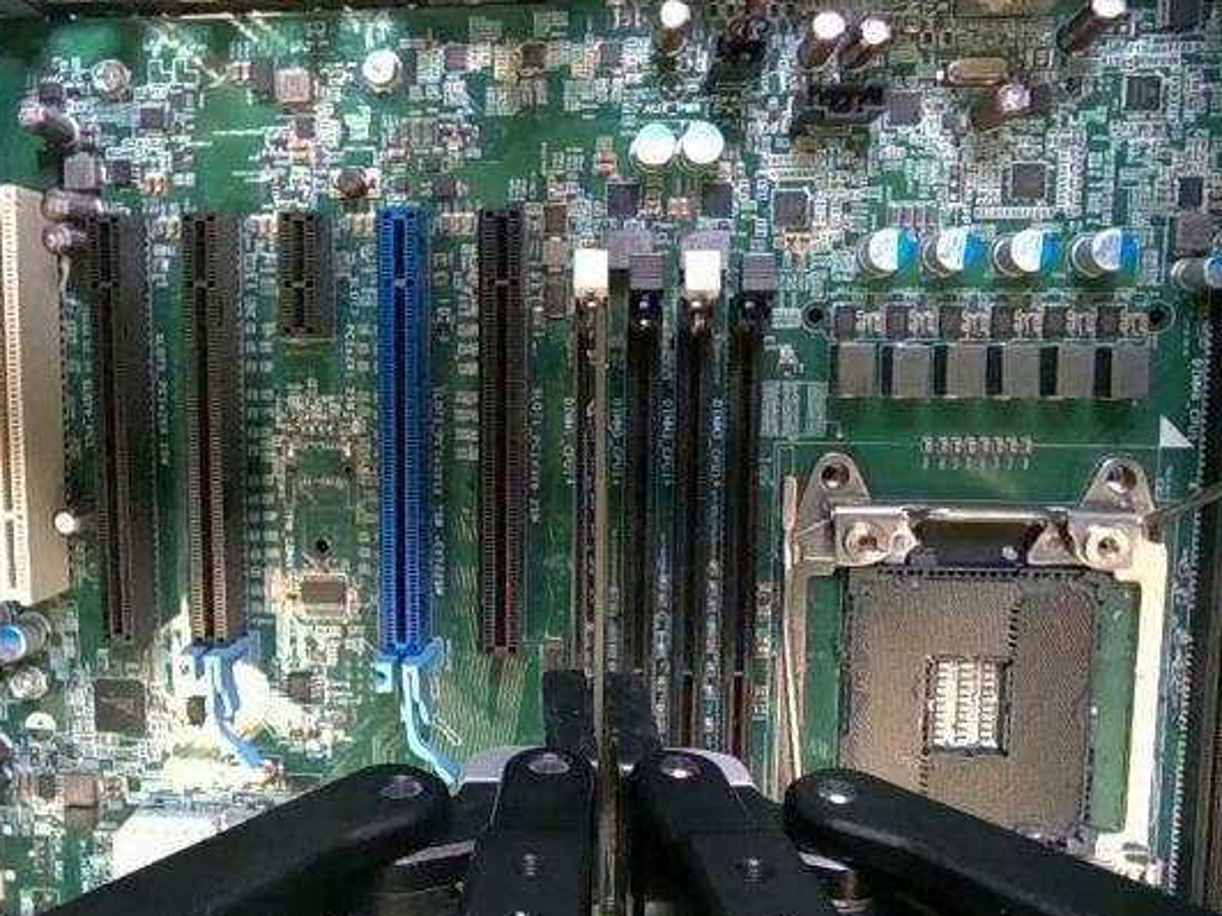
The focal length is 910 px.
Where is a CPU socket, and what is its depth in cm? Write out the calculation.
Location: (972, 687)
Edge pixels: (783, 651), (1158, 667)
Apparent size = sqrt((1158 - 783)^2 + (667 - 651)^2) = 375 px
Physical size: about 7.6 cm
Distance from the camera = focal length * physical size / apparent size = 910 * 7.6 / 375 = 18.4 cm
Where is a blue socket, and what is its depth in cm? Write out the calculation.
Location: (401, 436)
Edge pixels: (400, 208), (404, 659)
Apparent size = sqrt((404 - 400)^2 + (659 - 208)^2) = 451 px
Physical size: about 9.0 cm
Distance from the camera = focal length * physical size / apparent size = 910 * 9.0 / 451 = 18.2 cm
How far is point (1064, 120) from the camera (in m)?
0.175
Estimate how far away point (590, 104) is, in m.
0.182
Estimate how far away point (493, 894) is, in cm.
8.0
